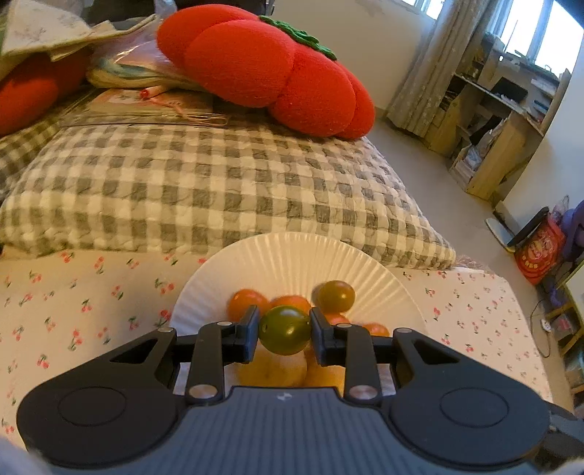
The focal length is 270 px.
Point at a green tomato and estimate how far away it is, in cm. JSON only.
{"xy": [284, 329], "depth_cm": 13.7}
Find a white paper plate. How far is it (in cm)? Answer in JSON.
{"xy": [276, 264], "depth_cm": 23.3}
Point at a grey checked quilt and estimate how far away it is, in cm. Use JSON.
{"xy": [116, 187], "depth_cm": 21.4}
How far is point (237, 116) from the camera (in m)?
0.34
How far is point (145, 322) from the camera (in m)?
0.20
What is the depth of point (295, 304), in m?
0.20
